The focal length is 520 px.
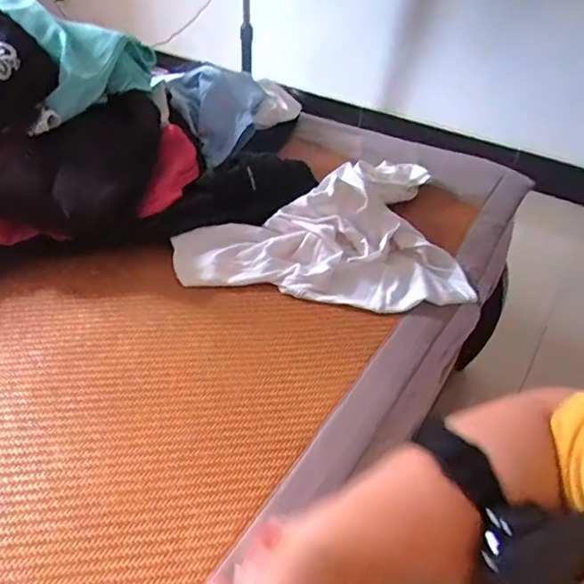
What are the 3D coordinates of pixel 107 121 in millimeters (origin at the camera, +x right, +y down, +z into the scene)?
(-267, -247, 758)

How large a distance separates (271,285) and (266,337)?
0.274 ft

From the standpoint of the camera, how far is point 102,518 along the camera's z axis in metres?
0.42

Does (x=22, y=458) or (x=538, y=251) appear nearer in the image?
(x=22, y=458)

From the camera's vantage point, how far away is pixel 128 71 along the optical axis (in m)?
0.79

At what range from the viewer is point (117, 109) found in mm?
773

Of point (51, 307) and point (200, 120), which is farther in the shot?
point (200, 120)

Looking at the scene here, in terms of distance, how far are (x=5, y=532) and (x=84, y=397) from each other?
133mm

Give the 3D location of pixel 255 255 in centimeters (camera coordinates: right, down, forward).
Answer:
(-4.6, -4.5, 65.9)

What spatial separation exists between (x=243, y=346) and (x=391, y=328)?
17.0cm

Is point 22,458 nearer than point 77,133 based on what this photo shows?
Yes

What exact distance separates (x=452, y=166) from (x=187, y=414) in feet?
2.32

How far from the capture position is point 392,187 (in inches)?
30.18

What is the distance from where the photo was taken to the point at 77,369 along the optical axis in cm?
53.4

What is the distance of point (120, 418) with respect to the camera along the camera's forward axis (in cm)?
49.4

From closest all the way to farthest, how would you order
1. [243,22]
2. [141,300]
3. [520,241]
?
[141,300], [520,241], [243,22]

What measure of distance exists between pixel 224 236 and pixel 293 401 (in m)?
0.26

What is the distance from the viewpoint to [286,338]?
22.91 inches

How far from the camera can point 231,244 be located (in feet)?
2.23

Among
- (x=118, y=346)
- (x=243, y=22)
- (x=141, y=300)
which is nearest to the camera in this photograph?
(x=118, y=346)

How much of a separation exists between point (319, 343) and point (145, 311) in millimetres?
201

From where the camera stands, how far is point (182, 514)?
43.0 centimetres

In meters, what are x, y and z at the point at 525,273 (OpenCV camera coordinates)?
(0.623, -0.049, 1.398)
